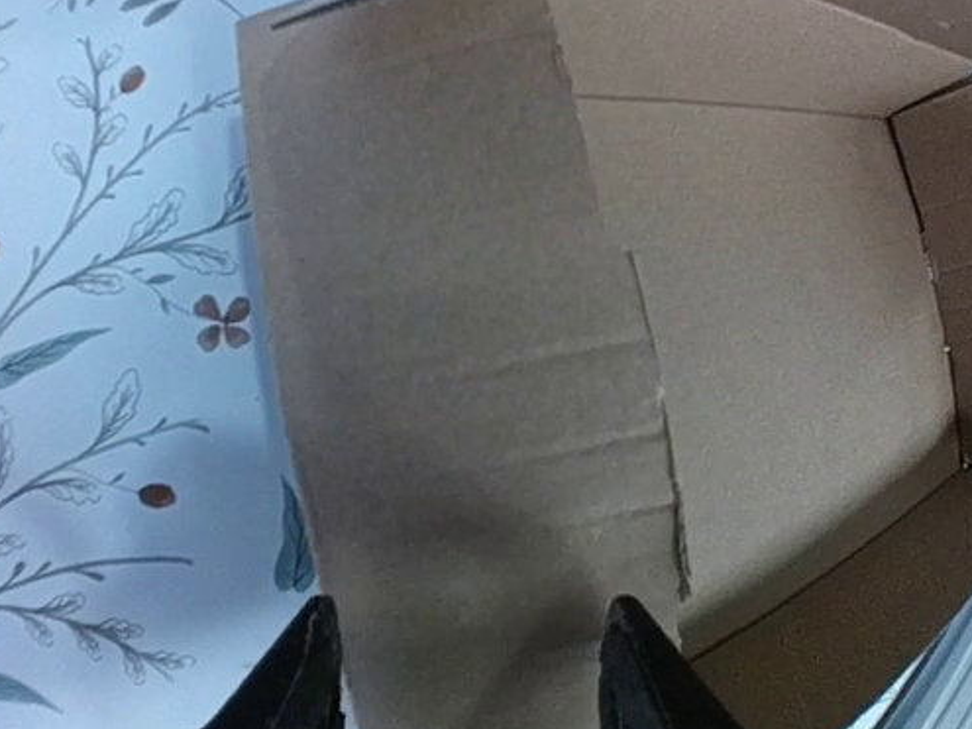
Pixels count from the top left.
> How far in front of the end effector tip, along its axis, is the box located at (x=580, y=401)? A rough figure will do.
0.02 meters
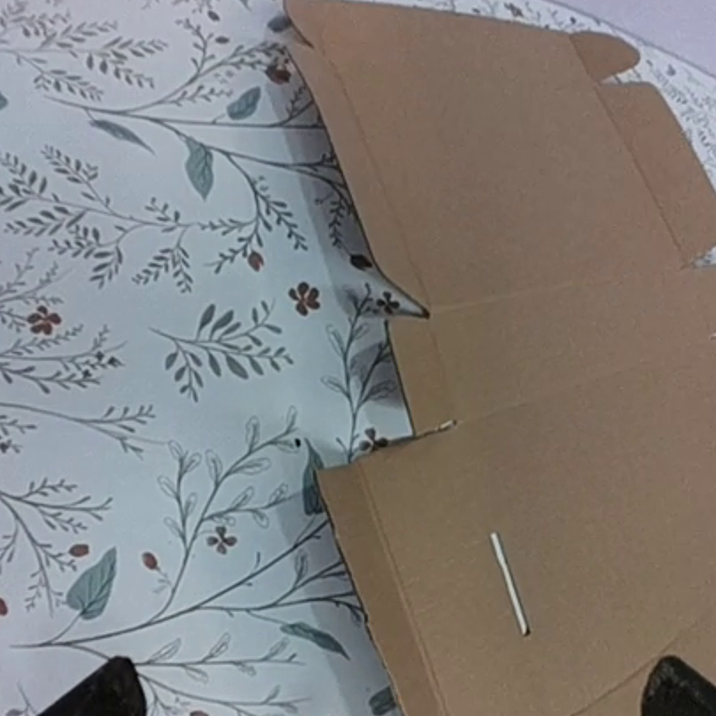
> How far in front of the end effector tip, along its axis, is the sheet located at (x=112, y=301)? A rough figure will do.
0.19 meters
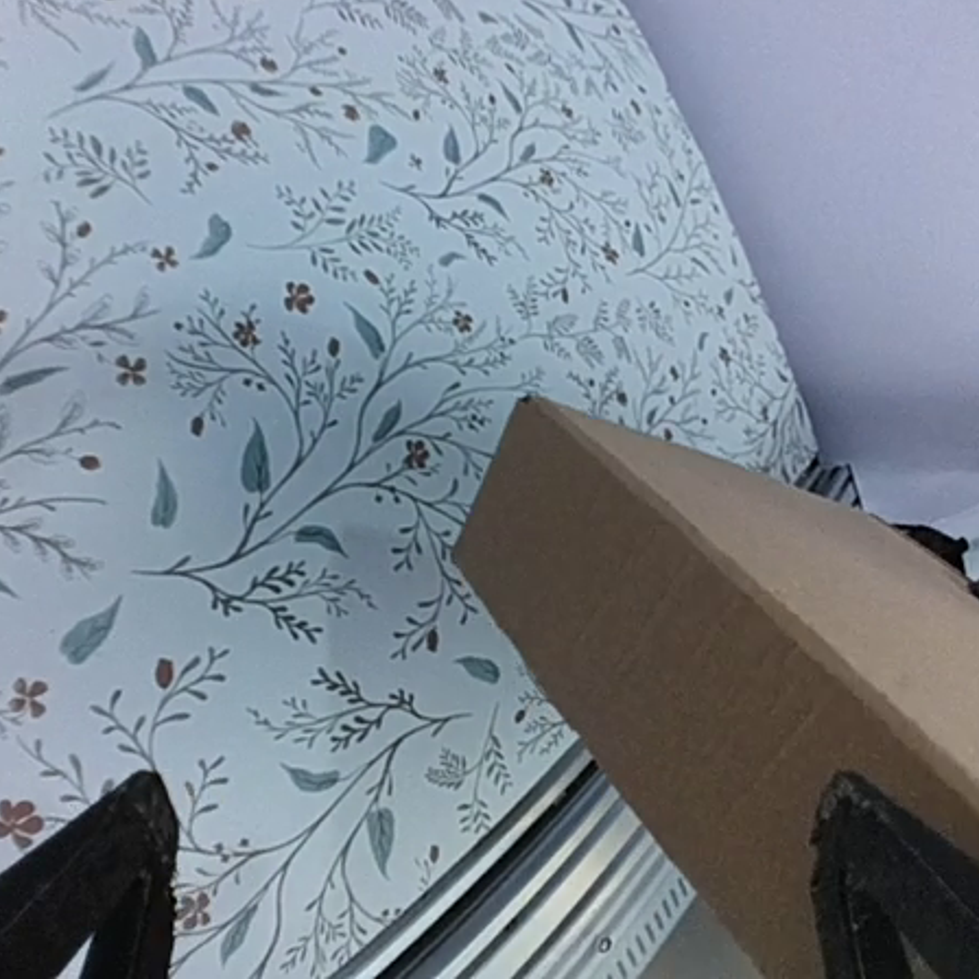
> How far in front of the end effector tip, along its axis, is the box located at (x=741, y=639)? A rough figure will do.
0.06 meters
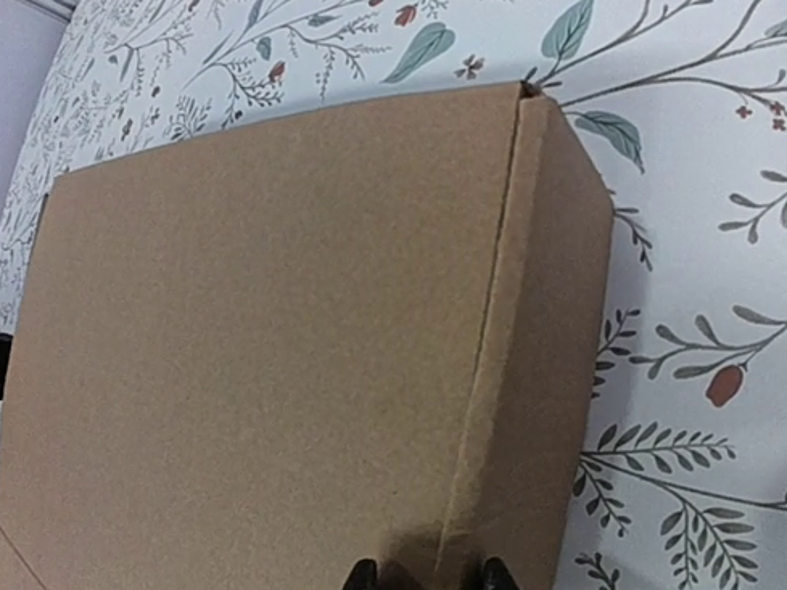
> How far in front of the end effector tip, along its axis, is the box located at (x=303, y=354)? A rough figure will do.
0.04 meters
